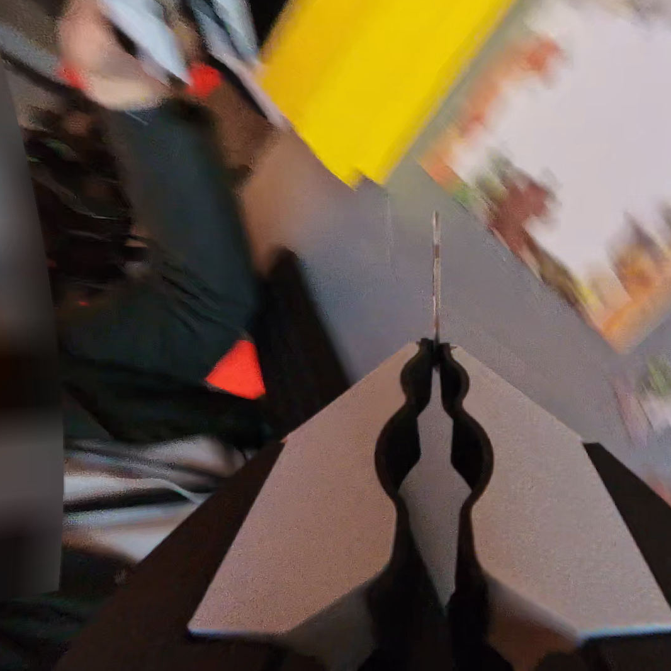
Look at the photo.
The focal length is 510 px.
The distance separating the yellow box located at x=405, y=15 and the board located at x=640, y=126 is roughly 253 mm.
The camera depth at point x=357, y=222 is 554 mm.
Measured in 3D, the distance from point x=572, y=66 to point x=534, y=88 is 33 mm.
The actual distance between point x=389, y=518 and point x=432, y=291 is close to 344 mm.
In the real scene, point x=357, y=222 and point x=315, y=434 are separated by 475 mm, point to point.
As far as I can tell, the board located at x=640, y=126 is 300 mm from the camera.
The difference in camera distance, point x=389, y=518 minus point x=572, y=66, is -294 mm.
